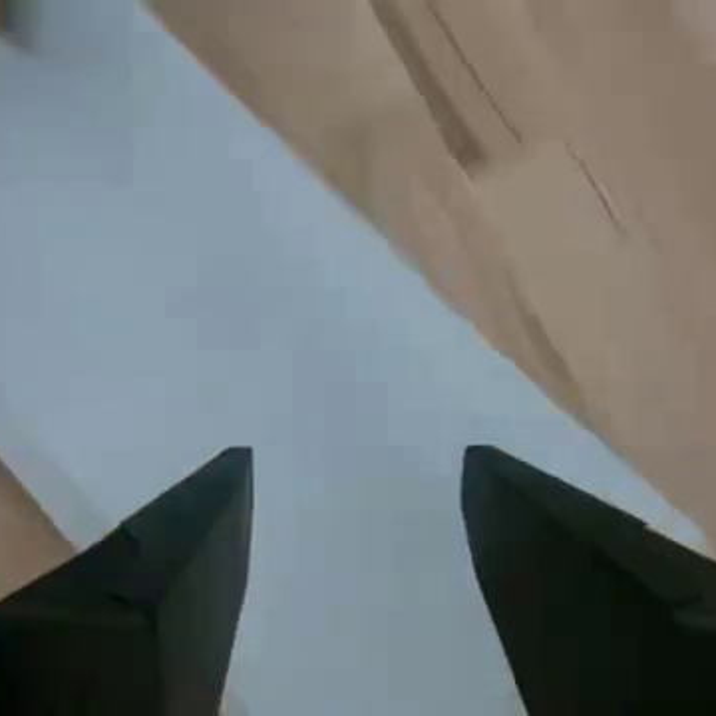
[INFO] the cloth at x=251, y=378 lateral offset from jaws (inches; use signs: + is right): -0.9
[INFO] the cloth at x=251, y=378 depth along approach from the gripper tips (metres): 0.072
